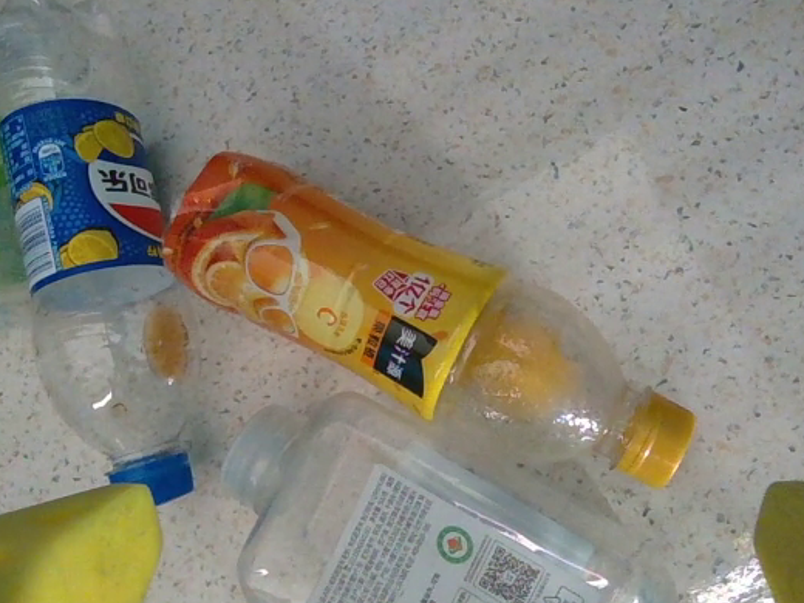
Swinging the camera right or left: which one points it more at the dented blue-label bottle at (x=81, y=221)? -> left
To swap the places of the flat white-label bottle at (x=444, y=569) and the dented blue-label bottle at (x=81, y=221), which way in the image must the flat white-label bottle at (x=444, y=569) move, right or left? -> left
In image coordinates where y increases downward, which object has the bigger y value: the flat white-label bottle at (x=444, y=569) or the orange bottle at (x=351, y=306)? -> the flat white-label bottle
